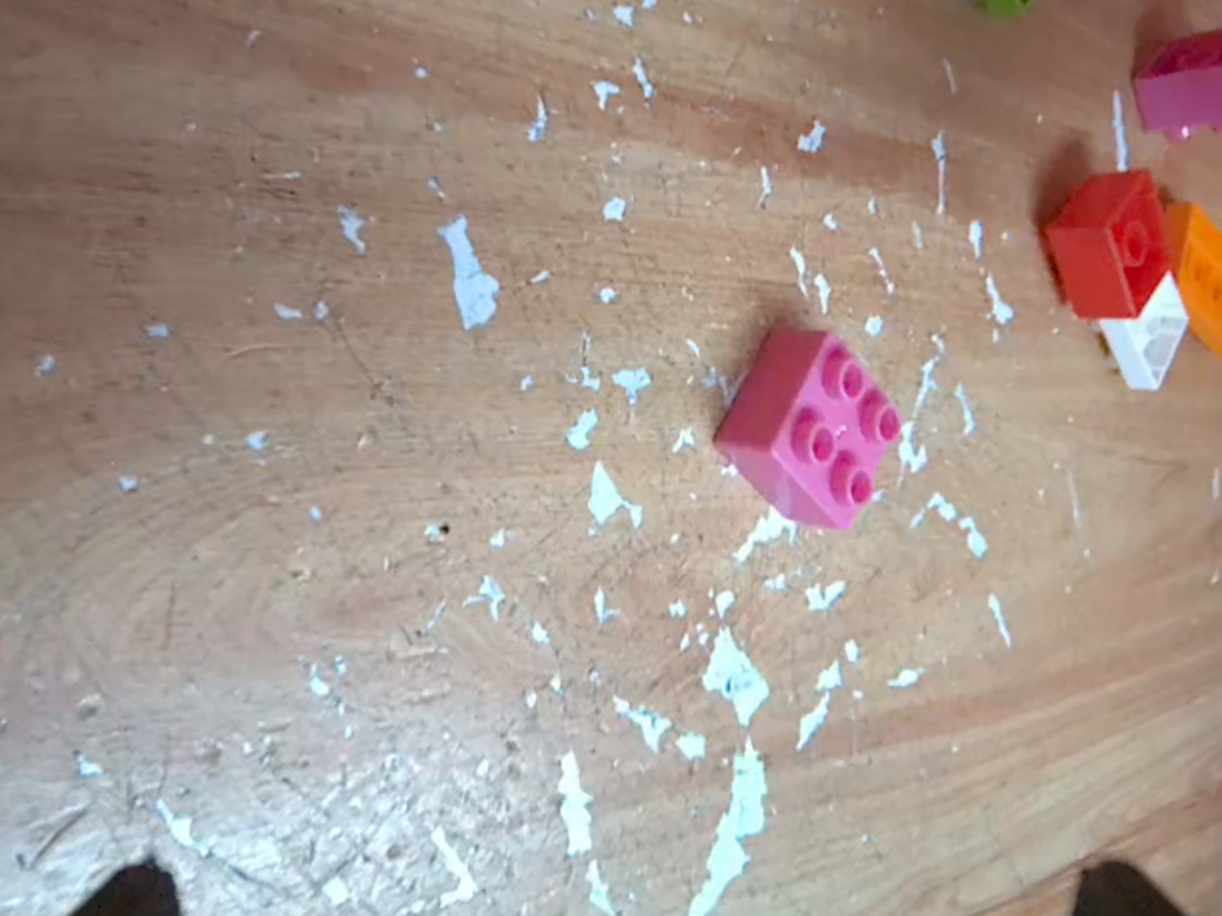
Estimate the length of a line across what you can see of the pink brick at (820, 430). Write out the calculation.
Physical span ~ 3.7 cm
Edge pixels: (740, 389), (881, 462)
Span in pixels = sqrt((881 - 740)**2 + (462 - 389)**2) = 159 px
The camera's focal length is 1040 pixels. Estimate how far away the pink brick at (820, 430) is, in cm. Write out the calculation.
Distance = focal length * physical span / span in pixels = 1040 * 3.7 / 159 = 24.2 cm
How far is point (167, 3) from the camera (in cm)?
16.4
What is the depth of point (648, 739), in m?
0.226
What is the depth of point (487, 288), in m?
0.201
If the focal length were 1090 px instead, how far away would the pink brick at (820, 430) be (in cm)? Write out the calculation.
Distance = focal length * physical span / span in pixels = 1090 * 3.7 / 159 = 25.4 cm
